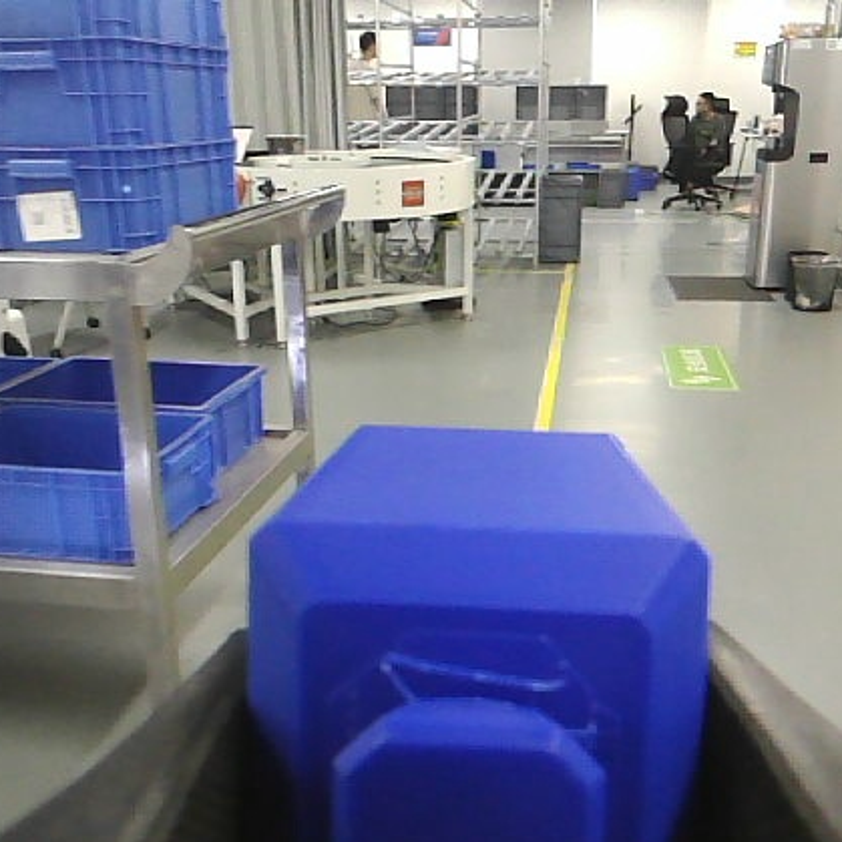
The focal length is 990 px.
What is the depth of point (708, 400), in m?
3.849
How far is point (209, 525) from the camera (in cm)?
174.5
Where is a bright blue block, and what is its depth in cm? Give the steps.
Position in the image: (481, 575)
Opposite edges: (248, 691), (707, 700)
Apparent size = sqrt((707 - 248)^2 + (700 - 691)^2) = 459 px
True size: about 4.5 cm
Distance = focal length * true size / apparent size = 990 * 4.5 / 459 = 9.7 cm
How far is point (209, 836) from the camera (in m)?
0.087
